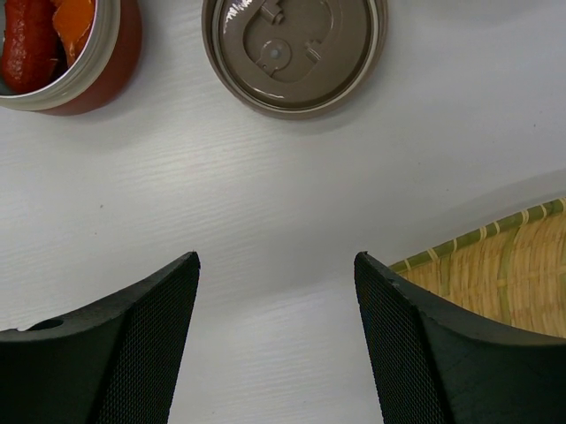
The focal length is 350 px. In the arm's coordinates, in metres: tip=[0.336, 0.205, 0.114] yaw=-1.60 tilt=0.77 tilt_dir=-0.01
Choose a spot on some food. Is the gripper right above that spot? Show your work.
Food: pixel (30, 43)
Going straight down, the gripper lands at: (278, 228)
Offset right in the picture ≈ -0.150 m
Offset up in the picture ≈ 0.116 m
Picture right, in the arm's axes = (cos(yaw), sin(yaw)) = (cos(-1.60), sin(-1.60)) = (-0.029, -1.000)
Picture up, in the arm's axes = (-sin(yaw), cos(yaw)) = (1.000, -0.029)
Move = offset right × picture right + offset up × picture up = -0.150 × (-0.029, -1.000) + 0.116 × (1.000, -0.029) = (0.120, 0.147) m
New position = tip + move = (0.336, 0.205) + (0.120, 0.147) = (0.456, 0.352) m
Distance to move = √(0.120² + 0.147²) = 0.190 m
Lined up (within 0.02 m)? 0.190 ≥ 0.02, so no
